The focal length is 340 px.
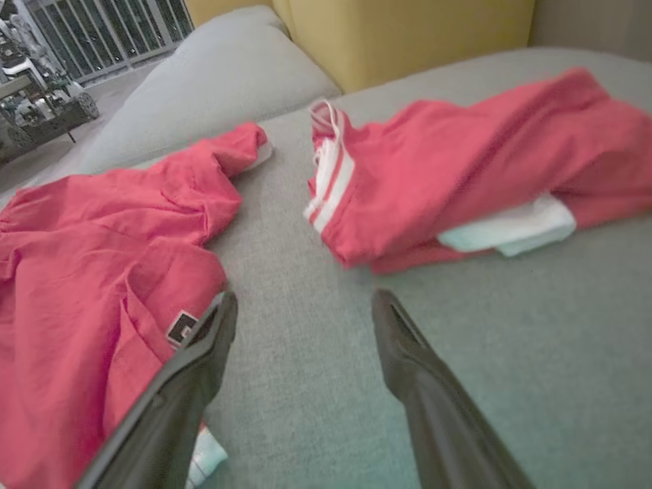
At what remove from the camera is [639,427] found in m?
0.13

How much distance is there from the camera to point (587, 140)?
0.19 metres

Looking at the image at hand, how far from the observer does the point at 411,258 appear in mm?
191

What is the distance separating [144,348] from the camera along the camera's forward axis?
15.6cm

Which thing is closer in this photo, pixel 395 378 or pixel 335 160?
pixel 395 378

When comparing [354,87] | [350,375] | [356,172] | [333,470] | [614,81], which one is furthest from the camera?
[354,87]

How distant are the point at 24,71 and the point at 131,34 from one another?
145.9 centimetres

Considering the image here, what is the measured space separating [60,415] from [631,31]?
72.0 cm

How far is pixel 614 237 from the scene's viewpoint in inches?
7.57

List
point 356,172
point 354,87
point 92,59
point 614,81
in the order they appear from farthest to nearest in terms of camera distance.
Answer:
point 92,59 → point 354,87 → point 614,81 → point 356,172

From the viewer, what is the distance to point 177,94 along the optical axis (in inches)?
28.95

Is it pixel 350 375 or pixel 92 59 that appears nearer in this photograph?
pixel 350 375

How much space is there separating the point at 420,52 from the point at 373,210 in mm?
520

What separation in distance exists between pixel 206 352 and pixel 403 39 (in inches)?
24.65

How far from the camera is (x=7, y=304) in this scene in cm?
22.3

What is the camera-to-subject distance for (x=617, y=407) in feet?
0.45

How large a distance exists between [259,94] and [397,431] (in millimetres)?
645

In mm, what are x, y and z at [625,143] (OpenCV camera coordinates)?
(161, -54, 192)

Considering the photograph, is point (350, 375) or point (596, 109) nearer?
point (350, 375)

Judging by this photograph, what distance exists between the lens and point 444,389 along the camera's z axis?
0.07 m

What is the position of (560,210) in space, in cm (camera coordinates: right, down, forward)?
(12.6, -1.8, 19.0)

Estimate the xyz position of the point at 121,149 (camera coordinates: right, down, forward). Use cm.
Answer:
(-38.9, -18.2, 61.9)

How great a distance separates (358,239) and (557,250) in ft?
0.37
